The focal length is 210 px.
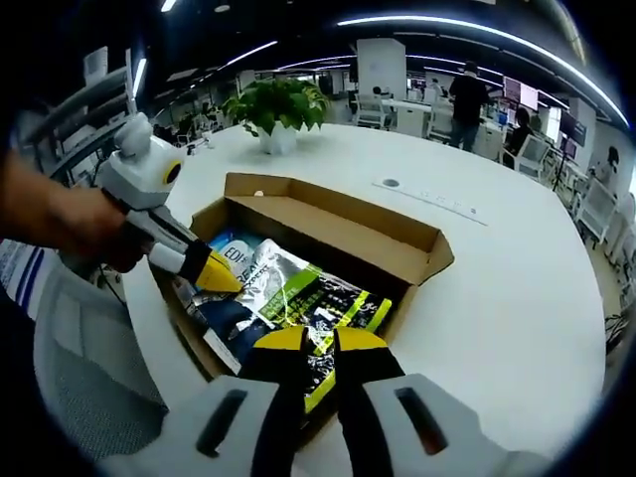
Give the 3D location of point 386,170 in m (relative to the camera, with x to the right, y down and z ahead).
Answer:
(0.189, -0.182, 0.549)

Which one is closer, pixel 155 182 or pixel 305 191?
pixel 155 182

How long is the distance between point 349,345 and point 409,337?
162 mm

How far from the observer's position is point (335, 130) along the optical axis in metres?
0.97

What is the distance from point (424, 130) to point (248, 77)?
219.54 inches

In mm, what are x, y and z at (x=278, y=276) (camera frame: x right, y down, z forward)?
(-40, 41, 203)

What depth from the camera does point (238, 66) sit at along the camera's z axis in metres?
4.55

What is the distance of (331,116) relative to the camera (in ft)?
14.98

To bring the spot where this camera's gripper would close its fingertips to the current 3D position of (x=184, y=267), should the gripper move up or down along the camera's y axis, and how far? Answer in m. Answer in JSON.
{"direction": "up", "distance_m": 0.027}

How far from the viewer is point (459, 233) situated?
1.071 ft

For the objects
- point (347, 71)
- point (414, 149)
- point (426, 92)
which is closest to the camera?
point (414, 149)

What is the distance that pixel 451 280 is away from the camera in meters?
0.25

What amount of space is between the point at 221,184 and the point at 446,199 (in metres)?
0.62

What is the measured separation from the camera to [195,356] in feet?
0.64

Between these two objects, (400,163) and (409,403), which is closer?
(409,403)

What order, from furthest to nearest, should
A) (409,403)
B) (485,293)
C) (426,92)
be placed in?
(426,92), (485,293), (409,403)

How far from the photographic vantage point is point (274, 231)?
0.25 metres

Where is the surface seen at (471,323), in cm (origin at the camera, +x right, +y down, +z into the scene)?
(19.4, 11.2, 19.6)

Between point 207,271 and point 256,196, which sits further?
point 256,196

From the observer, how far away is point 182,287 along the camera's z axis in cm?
23.9

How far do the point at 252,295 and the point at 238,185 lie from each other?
20.8 cm

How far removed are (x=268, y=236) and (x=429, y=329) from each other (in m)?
0.23

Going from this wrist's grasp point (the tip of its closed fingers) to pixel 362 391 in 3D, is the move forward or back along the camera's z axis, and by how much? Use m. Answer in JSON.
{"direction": "back", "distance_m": 0.076}

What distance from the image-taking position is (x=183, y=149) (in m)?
1.22

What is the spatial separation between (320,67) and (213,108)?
3335 millimetres

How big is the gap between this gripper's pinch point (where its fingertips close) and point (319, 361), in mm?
39

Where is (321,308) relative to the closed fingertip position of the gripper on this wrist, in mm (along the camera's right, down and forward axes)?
(-9, 7, 43)
